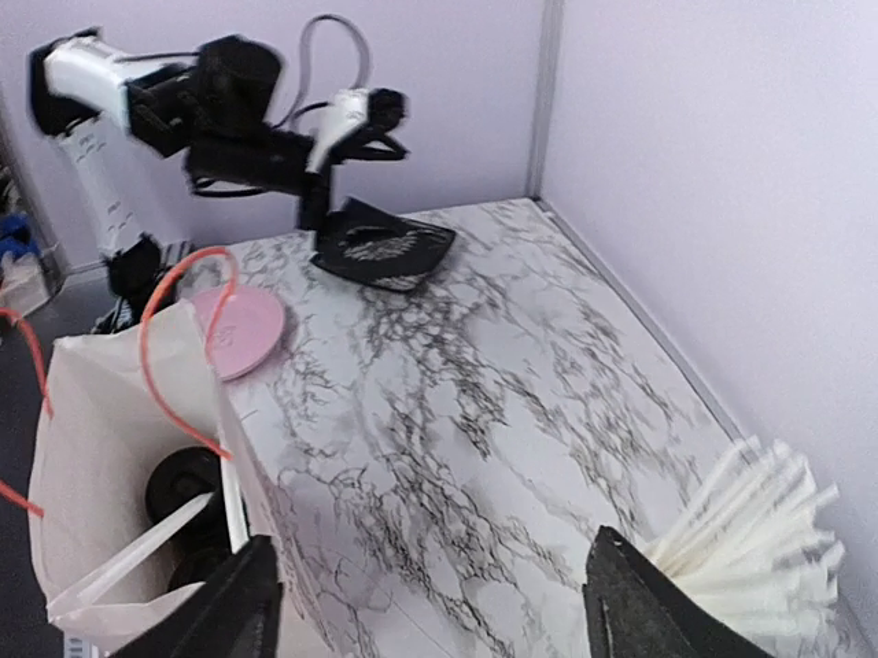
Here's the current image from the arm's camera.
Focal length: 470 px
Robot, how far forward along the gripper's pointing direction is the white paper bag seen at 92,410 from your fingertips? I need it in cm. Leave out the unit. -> 17.5
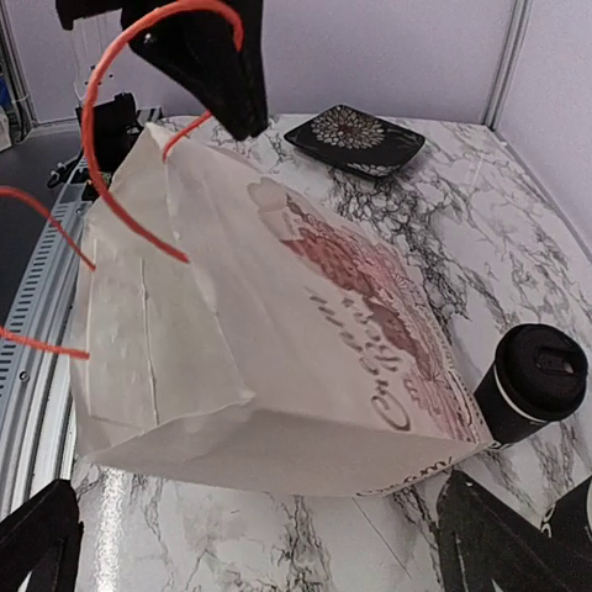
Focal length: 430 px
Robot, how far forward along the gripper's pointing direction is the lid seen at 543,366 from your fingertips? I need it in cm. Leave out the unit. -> 16.0
